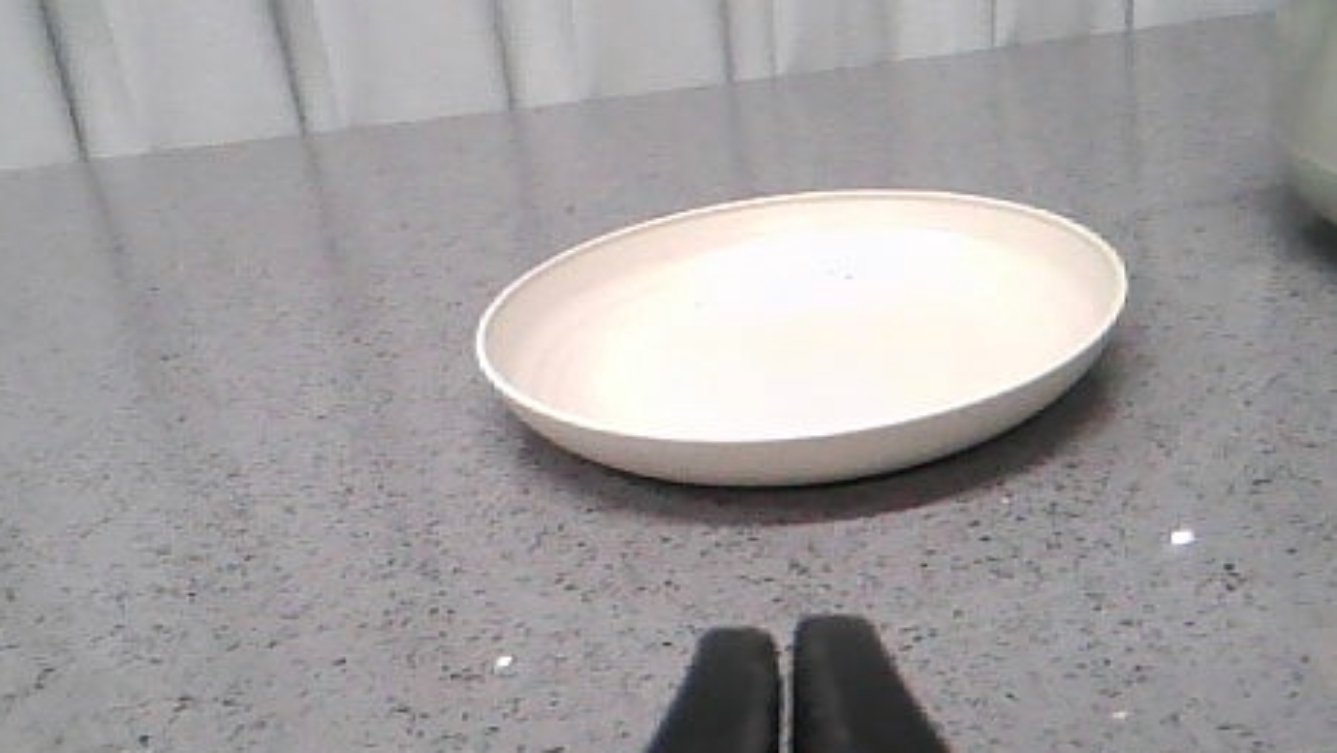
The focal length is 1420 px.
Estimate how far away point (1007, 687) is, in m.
0.284
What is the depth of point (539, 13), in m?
0.829
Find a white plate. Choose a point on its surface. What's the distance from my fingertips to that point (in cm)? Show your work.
Where the fingertips would meet: at (775, 730), depth ≈ 12.0 cm
White plate: at (832, 332), depth ≈ 44.7 cm
Forward = object depth - fingertip depth = 44.7 - 12.0 = 32.7 cm
Right of the fingertips ≈ 1.9 cm
Down from the fingertips ≈ -4.3 cm
Total distance = √(forward² + right² + down²) = √(32.7² + 1.9² + (-4.3)²) = 33.0 cm
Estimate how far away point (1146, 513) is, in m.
0.340
